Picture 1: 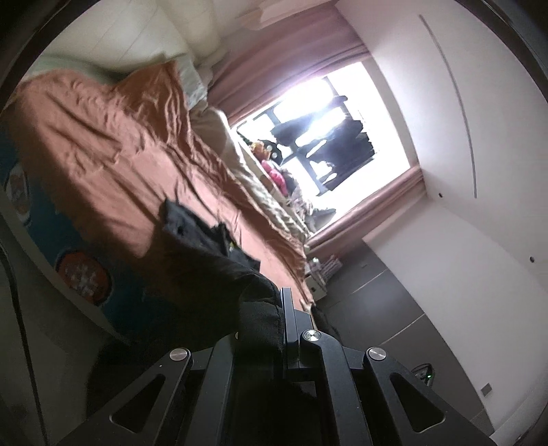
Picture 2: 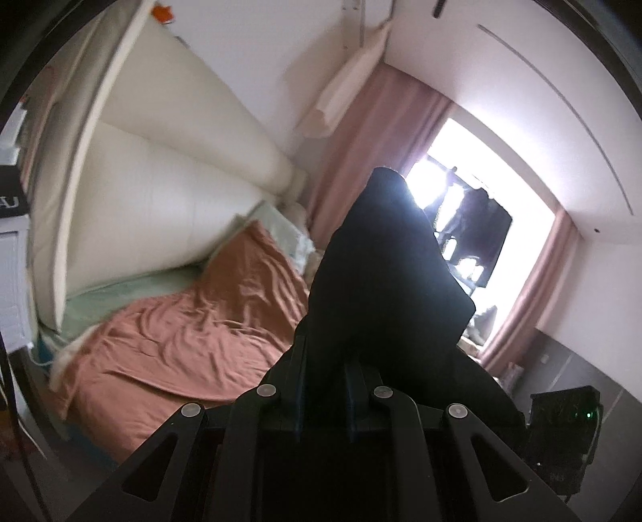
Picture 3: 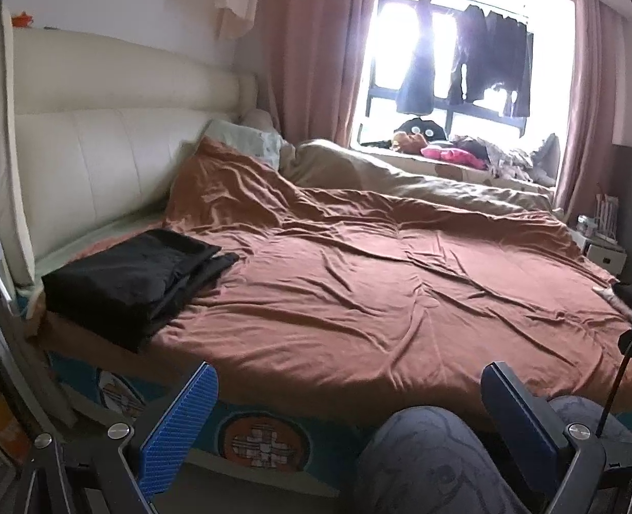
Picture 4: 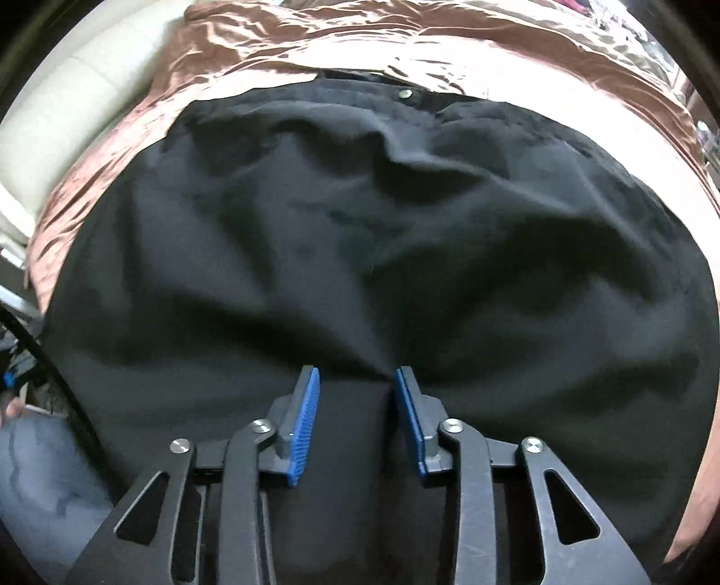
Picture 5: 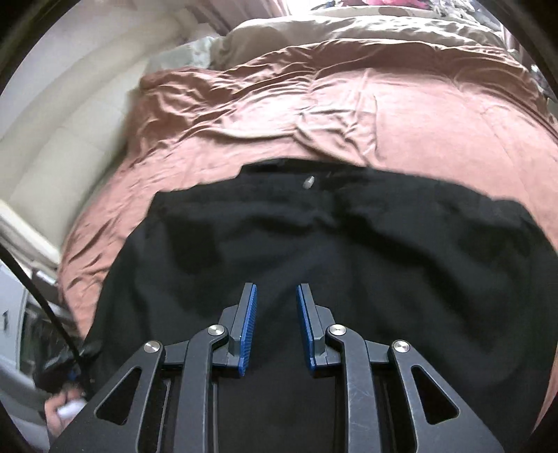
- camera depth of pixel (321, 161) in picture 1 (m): 2.42
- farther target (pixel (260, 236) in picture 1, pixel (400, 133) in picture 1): pixel (400, 133) in picture 1
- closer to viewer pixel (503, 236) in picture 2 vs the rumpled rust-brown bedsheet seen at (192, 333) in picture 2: rumpled rust-brown bedsheet seen at (192, 333) in picture 2
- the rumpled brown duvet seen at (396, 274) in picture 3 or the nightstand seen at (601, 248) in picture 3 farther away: nightstand
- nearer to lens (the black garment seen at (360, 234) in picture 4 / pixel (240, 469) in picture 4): pixel (240, 469) in picture 4
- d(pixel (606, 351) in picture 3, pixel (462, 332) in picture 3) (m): 0.34
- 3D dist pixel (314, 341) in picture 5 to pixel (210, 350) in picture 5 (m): 0.04
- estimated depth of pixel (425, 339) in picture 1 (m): 1.31
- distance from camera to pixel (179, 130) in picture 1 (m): 0.90
